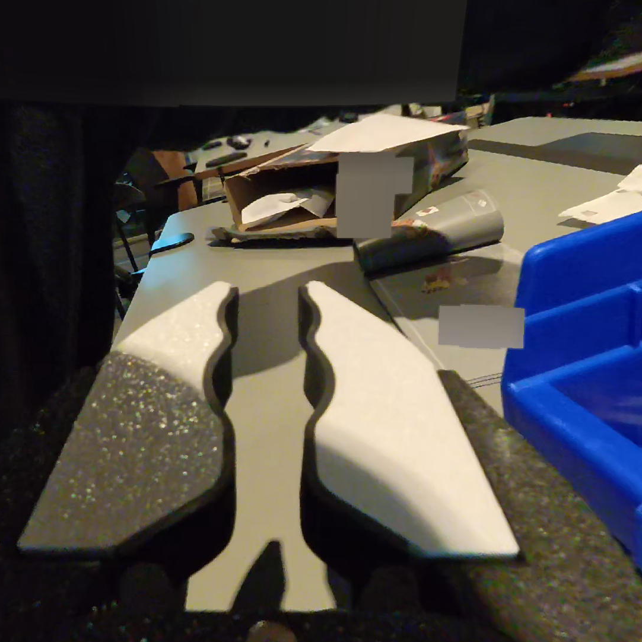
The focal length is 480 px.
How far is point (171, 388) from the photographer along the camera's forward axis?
8.6cm

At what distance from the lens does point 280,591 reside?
18.9 cm

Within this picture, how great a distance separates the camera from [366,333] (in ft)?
0.350

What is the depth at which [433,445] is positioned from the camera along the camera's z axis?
0.266 feet

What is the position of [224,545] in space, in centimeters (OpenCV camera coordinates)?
(-1.6, 3.6, 7.5)

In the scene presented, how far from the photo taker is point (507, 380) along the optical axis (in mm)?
196

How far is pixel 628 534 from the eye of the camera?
0.503ft

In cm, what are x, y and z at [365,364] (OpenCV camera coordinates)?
(0.8, 0.9, 9.8)

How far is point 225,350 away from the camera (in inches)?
3.86

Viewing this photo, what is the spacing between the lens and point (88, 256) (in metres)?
0.259

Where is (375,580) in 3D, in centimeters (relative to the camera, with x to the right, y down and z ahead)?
(0.6, 3.2, 6.0)

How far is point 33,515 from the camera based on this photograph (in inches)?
2.45
